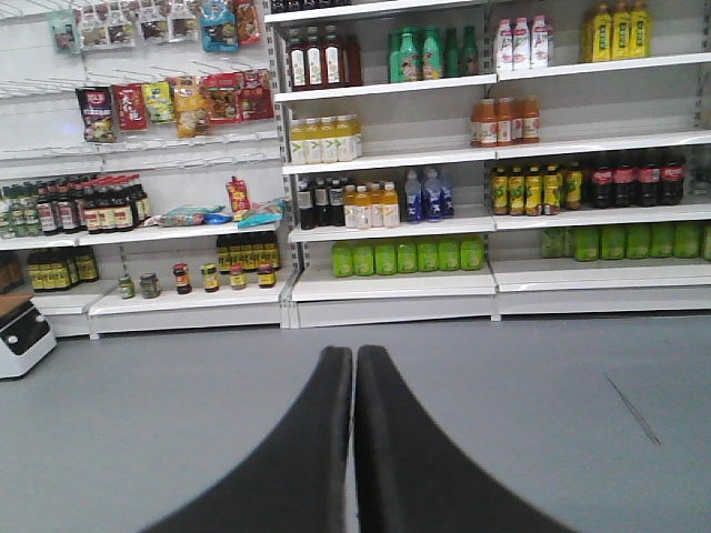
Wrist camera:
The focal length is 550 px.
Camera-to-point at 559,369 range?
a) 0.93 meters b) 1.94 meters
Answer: b) 1.94 meters
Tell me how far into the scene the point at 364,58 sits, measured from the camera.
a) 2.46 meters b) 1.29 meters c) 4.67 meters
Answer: a) 2.46 meters
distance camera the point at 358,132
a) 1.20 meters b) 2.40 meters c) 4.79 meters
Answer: b) 2.40 meters
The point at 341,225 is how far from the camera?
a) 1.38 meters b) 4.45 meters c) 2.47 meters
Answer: c) 2.47 meters
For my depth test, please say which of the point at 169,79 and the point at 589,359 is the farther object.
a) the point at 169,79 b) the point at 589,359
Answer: a) the point at 169,79
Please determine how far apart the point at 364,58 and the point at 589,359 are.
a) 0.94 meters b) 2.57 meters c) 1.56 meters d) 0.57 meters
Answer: c) 1.56 meters
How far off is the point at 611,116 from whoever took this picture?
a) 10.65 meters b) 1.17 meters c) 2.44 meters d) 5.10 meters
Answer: c) 2.44 meters
